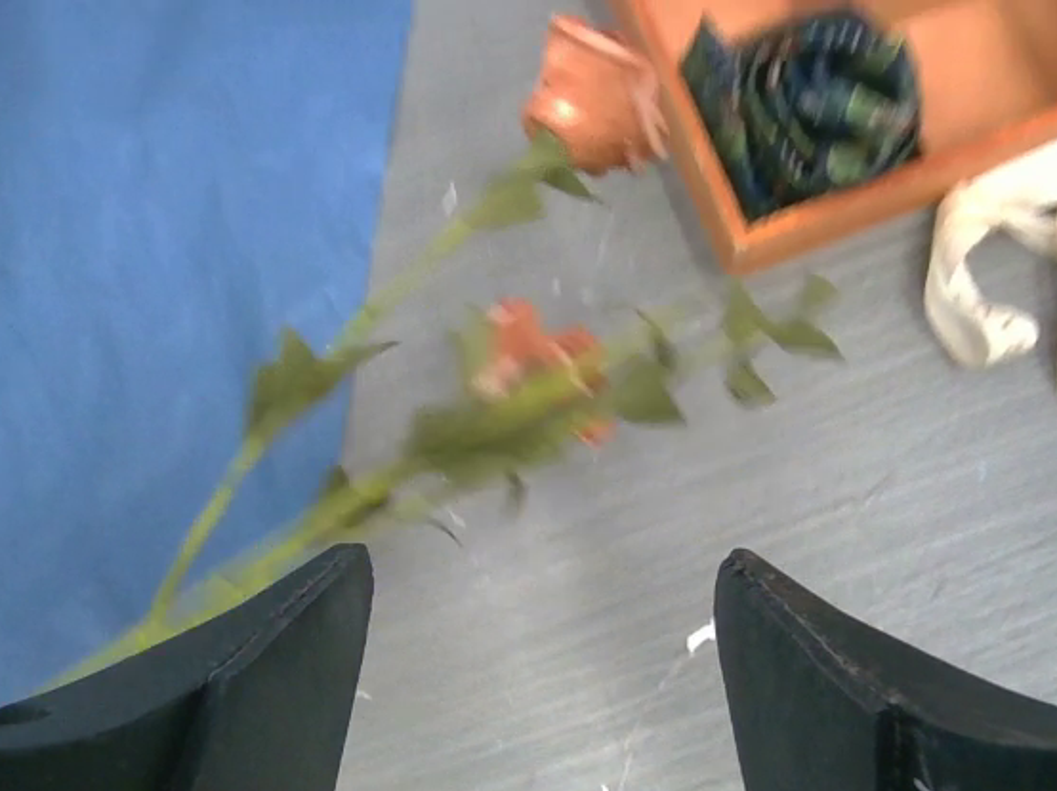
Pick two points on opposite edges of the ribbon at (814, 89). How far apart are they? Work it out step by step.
Actual size ≈ 8.1 cm
Opposite edges: (708, 127), (908, 57)
Apparent size = √((908 − 708)² + (127 − 57)²) = 212 px
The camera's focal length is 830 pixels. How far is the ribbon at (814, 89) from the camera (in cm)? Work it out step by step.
Distance from the camera = focal length × actual size / apparent size = 830 × 8.1 / 212 = 31.7 cm
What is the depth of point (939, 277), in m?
0.367
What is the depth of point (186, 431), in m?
0.414
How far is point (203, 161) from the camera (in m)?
0.421
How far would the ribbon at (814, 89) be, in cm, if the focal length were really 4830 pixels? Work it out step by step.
Distance from the camera = focal length × actual size / apparent size = 4830 × 8.1 / 212 = 184.5 cm
